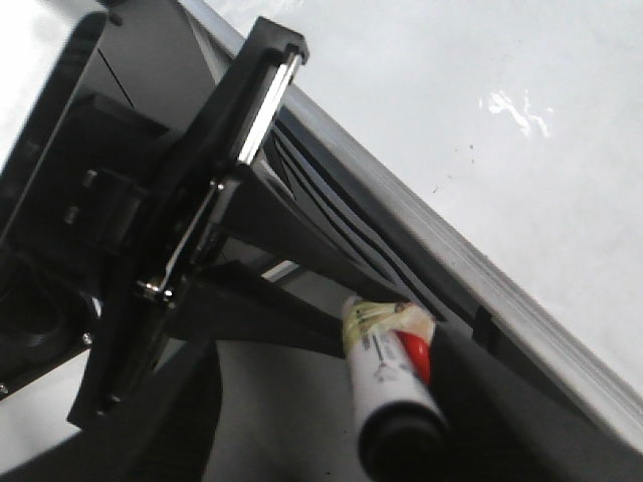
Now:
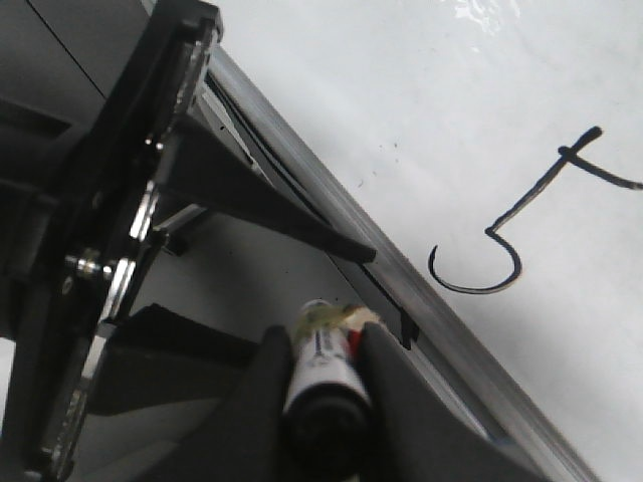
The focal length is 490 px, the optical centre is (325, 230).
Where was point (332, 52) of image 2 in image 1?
[407, 77]
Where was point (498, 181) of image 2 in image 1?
[579, 163]
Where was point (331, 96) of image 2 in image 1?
[406, 116]
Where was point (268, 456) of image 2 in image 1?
on the gripper
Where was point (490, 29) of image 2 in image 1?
[561, 31]
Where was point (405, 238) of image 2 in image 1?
[483, 235]
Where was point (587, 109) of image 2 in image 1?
out of view
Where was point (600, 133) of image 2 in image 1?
out of view
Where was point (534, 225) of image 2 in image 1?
[621, 200]
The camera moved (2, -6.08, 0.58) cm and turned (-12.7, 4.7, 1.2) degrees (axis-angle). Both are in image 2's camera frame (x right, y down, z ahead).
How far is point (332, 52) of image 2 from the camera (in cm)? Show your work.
Same point in image 1: (407, 77)
Lens distortion: small
Corrected for the turn = (407, 77) rotated by (12.7, -4.7, -1.2) degrees = (368, -52)
Disparity in y = -52 - 52 = -104 px
Pixels from centre = -52 - 230 = -282 px
Depth = (focal length × move down - pixels from centre × move ahead) / disparity = (490 × (-6.08) - (-282) × 0.58) / (-104) = (-2979.2 - (-163.56)) / (-104) = -2815.64 / (-104) = 27.1 cm
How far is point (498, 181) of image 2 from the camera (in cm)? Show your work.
Same point in image 1: (579, 163)
Lens distortion: small
Corrected for the turn = (579, 163) rotated by (12.7, -4.7, -1.2) degrees = (540, 47)
Disparity in y = 47 - 181 = -134 px
Pixels from centre = 47 - 230 = -183 px
Depth = (focal length × move down - pixels from centre × move ahead) / disparity = (490 × (-6.08) - (-183) × 0.58) / (-134) = (-2979.2 - (-106.14)) / (-134) = -2873.06 / (-134) = 21.4 cm
